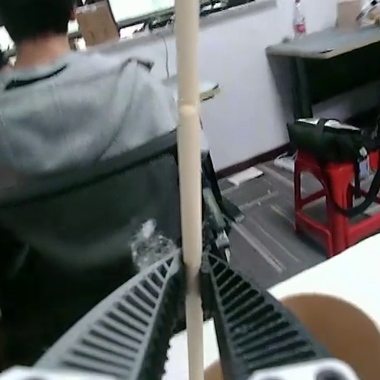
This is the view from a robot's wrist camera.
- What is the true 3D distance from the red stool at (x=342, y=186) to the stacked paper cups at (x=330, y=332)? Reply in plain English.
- The 3D distance between the red stool at (x=342, y=186) and the stacked paper cups at (x=330, y=332) comes to 1.26 m.
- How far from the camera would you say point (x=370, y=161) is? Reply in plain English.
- In camera coordinates, point (x=370, y=161) has a depth of 1.42 m.
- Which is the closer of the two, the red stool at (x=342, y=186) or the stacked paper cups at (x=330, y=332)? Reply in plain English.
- Between the red stool at (x=342, y=186) and the stacked paper cups at (x=330, y=332), the lens is nearest to the stacked paper cups.
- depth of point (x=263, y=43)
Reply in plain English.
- The distance between the lens and point (x=263, y=43) is 2.12 m.
